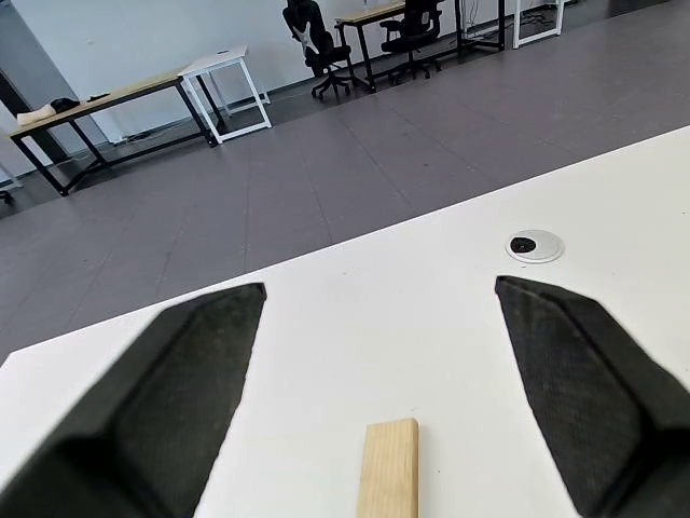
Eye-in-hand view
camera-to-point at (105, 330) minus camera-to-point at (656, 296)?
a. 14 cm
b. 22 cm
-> a. 14 cm
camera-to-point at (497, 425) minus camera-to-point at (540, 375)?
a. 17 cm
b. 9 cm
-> a. 17 cm
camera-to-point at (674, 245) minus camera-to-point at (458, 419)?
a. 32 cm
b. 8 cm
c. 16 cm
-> b. 8 cm
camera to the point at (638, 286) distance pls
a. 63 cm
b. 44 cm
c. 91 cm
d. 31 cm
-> d. 31 cm
